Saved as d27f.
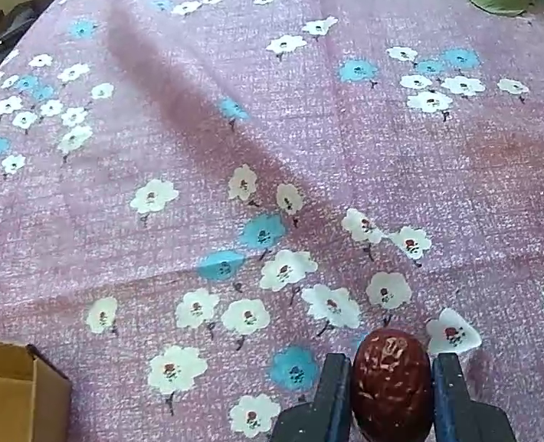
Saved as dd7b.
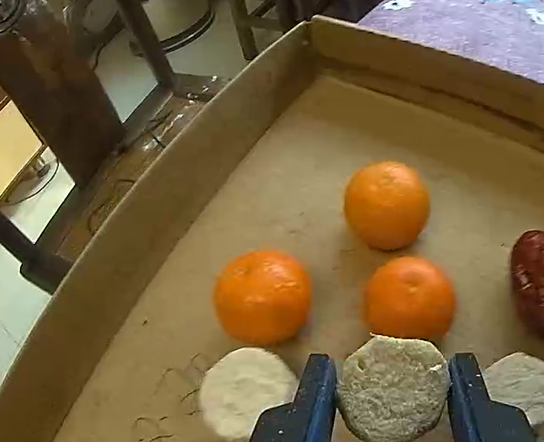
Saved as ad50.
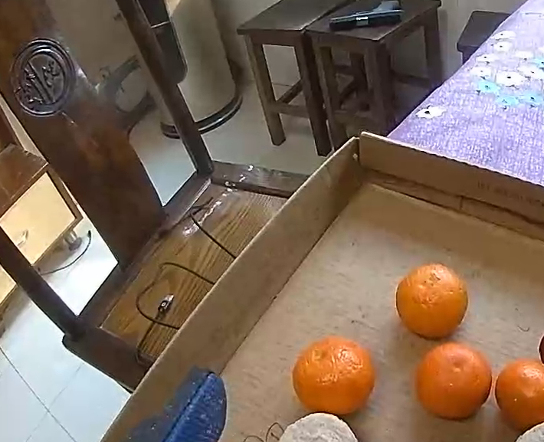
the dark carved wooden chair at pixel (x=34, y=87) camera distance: 56.6 cm
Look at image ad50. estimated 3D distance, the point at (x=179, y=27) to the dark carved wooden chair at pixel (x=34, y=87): 123.4 cm
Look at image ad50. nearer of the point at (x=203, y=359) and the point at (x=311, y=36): the point at (x=203, y=359)
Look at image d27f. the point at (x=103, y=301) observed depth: 22.7 cm
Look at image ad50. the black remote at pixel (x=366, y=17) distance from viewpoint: 121.8 cm
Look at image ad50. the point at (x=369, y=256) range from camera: 26.8 cm
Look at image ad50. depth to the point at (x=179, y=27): 167.2 cm
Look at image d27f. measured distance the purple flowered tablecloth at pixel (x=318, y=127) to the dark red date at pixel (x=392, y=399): 19.7 cm
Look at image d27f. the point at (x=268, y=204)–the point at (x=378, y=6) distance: 22.0 cm
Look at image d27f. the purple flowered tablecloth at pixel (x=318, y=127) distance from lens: 27.5 cm
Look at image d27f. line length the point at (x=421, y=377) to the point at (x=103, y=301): 17.1 cm
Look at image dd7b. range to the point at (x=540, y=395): 12.2 cm
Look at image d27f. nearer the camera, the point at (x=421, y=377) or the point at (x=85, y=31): the point at (x=421, y=377)
